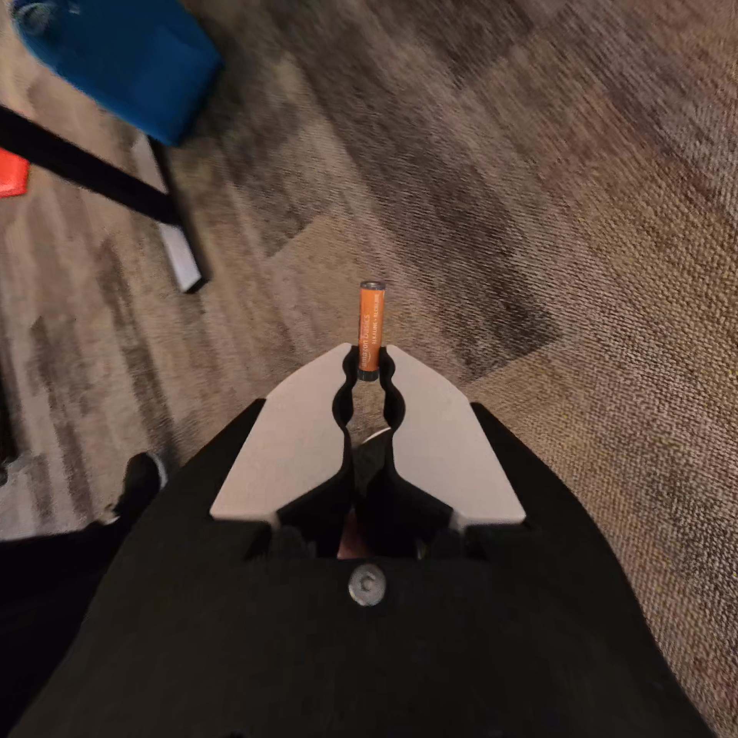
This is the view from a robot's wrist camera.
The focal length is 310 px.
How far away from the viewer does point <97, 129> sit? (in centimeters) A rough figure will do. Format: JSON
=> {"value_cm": 113}
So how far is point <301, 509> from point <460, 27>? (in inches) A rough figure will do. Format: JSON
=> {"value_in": 35}
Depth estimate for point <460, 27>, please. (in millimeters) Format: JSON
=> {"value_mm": 603}
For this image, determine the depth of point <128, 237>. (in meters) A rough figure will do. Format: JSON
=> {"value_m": 1.02}
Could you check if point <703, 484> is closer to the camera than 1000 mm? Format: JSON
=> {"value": true}
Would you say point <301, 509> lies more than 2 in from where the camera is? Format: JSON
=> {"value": true}
